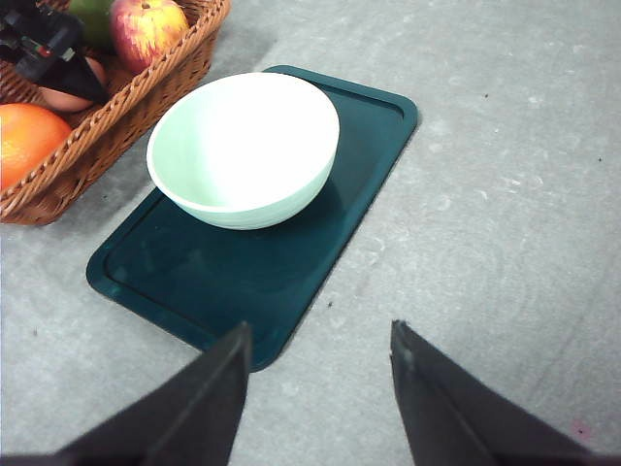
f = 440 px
[request] From the camera, how far is pixel x=32, y=80?
A) 33.8 cm
B) 19.4 cm
[reply] A) 33.8 cm
[request] Need to know the nearer one: pixel x=69, y=193 or pixel x=49, y=355.
A) pixel x=69, y=193
B) pixel x=49, y=355
[reply] B) pixel x=49, y=355
[request] Camera-to-pixel x=415, y=219 range?
A) 60.4 cm
B) 32.5 cm
[reply] B) 32.5 cm
